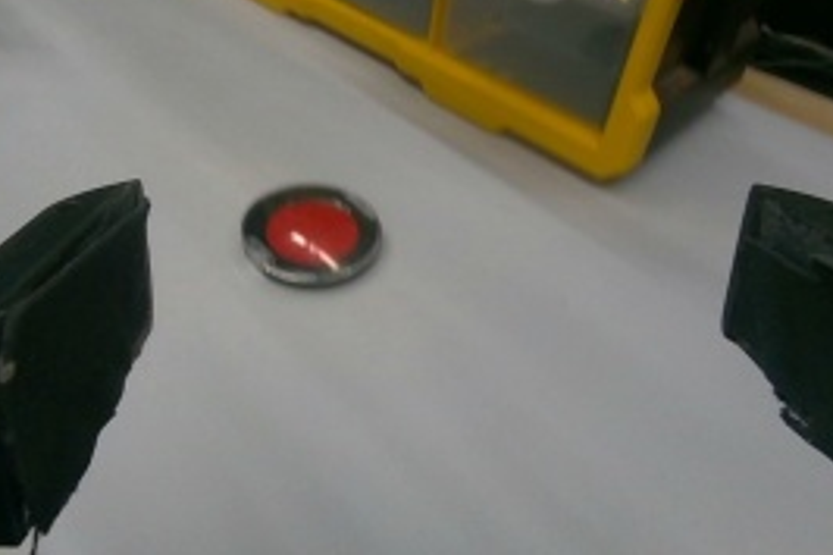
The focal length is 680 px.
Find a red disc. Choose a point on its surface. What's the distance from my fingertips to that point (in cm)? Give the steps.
Where the fingertips would meet: at (421, 230), depth ≈ 11.2 cm
Red disc: at (311, 233), depth ≈ 29.5 cm
Ahead = object depth - fingertip depth = 29.5 - 11.2 = 18.3 cm
Right of the fingertips ≈ -3.3 cm
Down from the fingertips ≈ 1.5 cm
Distance = sqrt(ahead^2 + right^2 + down^2) = sqrt(18.3^2 + (-3.3)^2 + 1.5^2) = 18.7 cm
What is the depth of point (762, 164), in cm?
37.7
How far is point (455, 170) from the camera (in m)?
0.35
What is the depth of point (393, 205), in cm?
32.6
